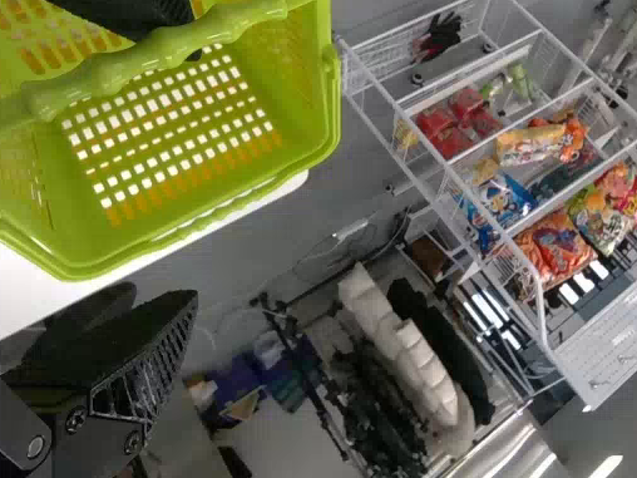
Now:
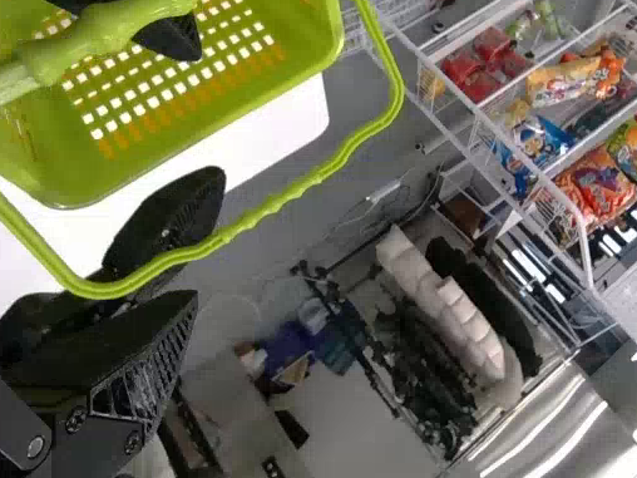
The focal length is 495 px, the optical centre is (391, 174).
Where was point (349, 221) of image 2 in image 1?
[314, 256]
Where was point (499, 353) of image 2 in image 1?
[453, 400]
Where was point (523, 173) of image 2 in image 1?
[487, 229]
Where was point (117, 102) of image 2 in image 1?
[126, 174]
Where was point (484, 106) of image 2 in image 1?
[454, 162]
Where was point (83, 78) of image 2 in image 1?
[96, 149]
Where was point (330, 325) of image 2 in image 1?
[285, 360]
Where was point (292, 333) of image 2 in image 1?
[245, 366]
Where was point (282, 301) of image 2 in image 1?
[239, 333]
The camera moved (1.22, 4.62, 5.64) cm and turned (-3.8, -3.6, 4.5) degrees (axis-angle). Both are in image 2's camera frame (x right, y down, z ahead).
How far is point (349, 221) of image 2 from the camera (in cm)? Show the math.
Match in image 1: (314, 256)
Lens distortion: small
Corrected for the turn = (314, 256) rotated by (3.8, 3.6, -4.5) degrees = (351, 227)
Disparity in y = 227 − 221 = 6 px, too small to triangulate
Depth ≈ 326.1 cm
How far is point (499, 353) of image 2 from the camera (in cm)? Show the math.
Match in image 1: (453, 400)
Lens distortion: small
Corrected for the turn = (453, 400) rotated by (3.8, 3.6, -4.5) degrees = (499, 357)
Disparity in y = 357 − 353 = 4 px, too small to triangulate
Depth ≈ 303.8 cm
